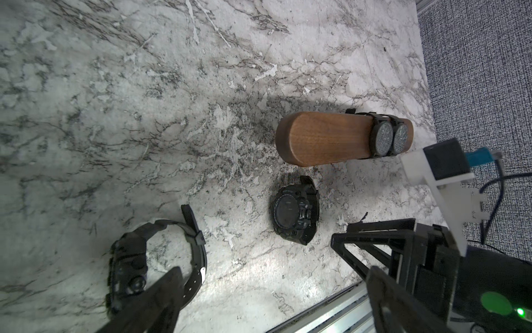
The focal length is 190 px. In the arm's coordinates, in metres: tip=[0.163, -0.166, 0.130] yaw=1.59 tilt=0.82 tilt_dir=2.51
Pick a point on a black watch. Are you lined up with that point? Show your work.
Black watch: at (296, 202)
Going straight down, the gripper lands at: (209, 237)
Gap right in the image ≈ 0.083 m
Gap up in the image ≈ 0.032 m
Image right, in the arm's axes = (cos(yaw), sin(yaw)) = (cos(1.59), sin(1.59)) = (-0.019, 1.000)
Image up, in the arm's axes = (-sin(yaw), cos(yaw)) = (-1.000, -0.019)
Move = gap right * image right + gap up * image up = 0.083 * (-0.019, 1.000) + 0.032 * (-1.000, -0.019) = (-0.034, 0.082) m
New position = tip + move = (0.163, -0.166) + (-0.034, 0.082) = (0.129, -0.084) m
Distance to move = sqrt((-0.034)^2 + 0.082^2) = 0.089 m
Lined up (within 0.02 m)? 0.089 >= 0.02, so no
